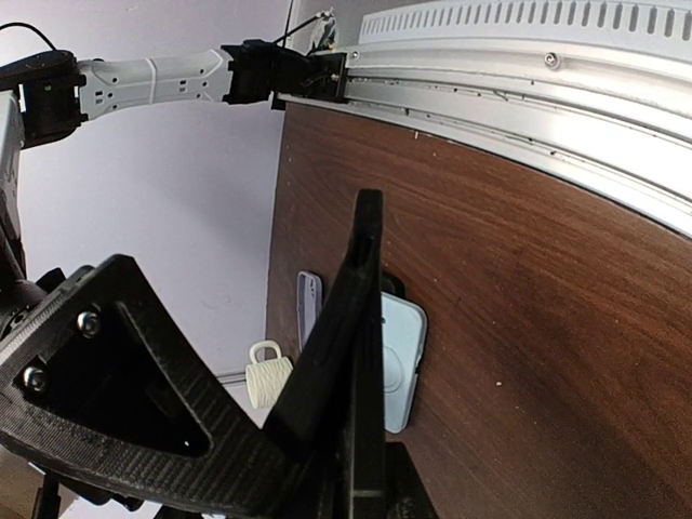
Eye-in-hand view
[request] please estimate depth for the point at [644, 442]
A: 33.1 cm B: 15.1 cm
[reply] B: 15.1 cm
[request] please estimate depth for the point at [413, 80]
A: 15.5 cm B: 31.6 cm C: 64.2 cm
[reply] B: 31.6 cm
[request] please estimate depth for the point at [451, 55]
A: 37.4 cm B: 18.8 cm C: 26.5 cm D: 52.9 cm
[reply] C: 26.5 cm
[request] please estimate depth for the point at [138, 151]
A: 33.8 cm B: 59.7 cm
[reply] B: 59.7 cm
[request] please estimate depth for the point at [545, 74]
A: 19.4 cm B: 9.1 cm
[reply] A: 19.4 cm
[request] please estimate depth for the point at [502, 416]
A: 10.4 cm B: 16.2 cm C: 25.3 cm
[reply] C: 25.3 cm
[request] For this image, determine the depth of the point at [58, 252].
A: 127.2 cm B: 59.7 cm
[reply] B: 59.7 cm
